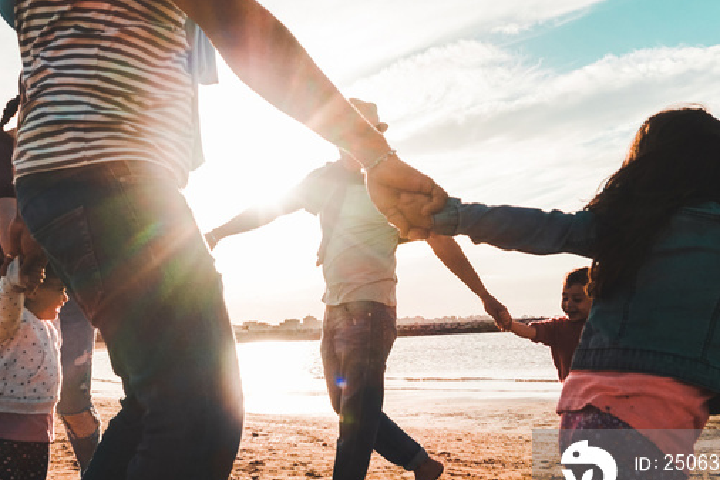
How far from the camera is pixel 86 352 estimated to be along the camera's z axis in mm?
3344

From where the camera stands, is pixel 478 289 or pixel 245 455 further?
pixel 245 455

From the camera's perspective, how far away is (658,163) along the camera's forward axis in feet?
6.73

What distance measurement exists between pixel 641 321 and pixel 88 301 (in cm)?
144

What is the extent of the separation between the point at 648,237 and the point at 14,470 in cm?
232

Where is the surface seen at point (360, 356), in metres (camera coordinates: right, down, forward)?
(0.00, 0.65, 3.62)

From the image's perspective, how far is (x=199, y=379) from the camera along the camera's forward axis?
4.02ft

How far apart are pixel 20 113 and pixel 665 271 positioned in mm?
1729

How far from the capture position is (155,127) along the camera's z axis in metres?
1.40

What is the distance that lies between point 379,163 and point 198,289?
0.61 meters

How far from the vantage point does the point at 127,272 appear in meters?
1.24

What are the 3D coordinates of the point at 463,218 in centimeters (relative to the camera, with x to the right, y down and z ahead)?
(30, -6, 192)

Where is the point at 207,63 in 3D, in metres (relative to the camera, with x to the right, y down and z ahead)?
(-0.39, -0.45, 1.66)

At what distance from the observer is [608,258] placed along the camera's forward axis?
192cm

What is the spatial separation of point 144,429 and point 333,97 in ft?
2.53

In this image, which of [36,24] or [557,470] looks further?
[557,470]

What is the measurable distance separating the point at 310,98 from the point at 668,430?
1289 millimetres

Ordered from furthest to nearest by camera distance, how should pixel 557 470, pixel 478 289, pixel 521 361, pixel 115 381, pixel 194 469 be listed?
1. pixel 521 361
2. pixel 115 381
3. pixel 557 470
4. pixel 478 289
5. pixel 194 469

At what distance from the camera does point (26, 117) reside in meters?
1.40

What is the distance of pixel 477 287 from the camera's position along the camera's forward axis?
3.46m

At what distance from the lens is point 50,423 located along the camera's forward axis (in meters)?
2.55

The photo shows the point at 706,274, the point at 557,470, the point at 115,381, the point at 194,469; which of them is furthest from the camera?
the point at 115,381

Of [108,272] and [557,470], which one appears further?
[557,470]
